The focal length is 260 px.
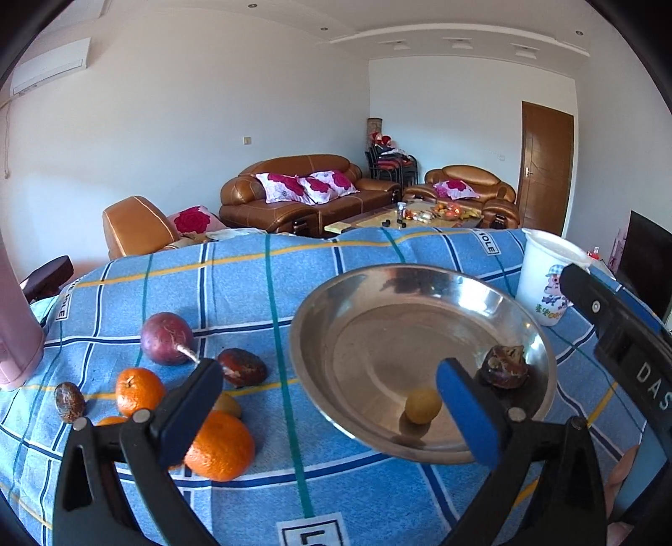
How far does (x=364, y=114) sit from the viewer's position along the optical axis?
143.01 inches

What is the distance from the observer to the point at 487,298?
0.811 feet

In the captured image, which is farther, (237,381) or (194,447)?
(237,381)

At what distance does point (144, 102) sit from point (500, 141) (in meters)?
4.430

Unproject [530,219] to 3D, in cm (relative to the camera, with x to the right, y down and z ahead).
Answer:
(314.2, -106.0, 298.0)

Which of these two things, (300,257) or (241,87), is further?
(241,87)

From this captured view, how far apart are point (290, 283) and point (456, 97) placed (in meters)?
4.372

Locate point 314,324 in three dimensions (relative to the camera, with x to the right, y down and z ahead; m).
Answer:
(-0.012, 0.032, 0.223)

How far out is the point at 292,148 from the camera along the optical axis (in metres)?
2.842

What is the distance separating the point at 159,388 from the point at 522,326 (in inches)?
13.06

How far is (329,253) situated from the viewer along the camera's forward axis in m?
0.286

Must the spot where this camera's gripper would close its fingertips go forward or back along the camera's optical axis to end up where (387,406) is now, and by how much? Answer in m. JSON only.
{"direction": "forward", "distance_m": 0.043}

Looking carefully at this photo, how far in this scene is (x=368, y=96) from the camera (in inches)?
139.88

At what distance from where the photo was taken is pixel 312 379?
162 mm

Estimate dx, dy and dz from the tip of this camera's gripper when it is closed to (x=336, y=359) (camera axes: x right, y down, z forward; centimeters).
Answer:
(0.7, 2.8, 8.5)

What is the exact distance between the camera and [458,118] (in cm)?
295.5

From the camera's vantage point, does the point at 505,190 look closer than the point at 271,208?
No

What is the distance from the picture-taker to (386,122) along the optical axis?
12.039 ft

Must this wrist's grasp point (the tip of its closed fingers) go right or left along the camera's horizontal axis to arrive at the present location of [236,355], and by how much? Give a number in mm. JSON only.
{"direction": "left", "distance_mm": 72}

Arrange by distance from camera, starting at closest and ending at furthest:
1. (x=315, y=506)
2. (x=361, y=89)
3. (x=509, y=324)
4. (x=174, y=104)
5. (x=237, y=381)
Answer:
(x=315, y=506), (x=237, y=381), (x=509, y=324), (x=174, y=104), (x=361, y=89)

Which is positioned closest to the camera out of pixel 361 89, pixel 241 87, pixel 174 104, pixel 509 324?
pixel 509 324

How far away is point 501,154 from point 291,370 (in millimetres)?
4222

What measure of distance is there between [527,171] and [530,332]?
4176mm

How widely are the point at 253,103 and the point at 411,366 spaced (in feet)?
9.991

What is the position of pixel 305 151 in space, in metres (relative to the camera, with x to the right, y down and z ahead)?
(-0.296, -1.769, 3.025)

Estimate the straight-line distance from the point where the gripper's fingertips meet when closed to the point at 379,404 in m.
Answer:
0.080

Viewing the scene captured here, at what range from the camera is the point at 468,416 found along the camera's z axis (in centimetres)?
7.3
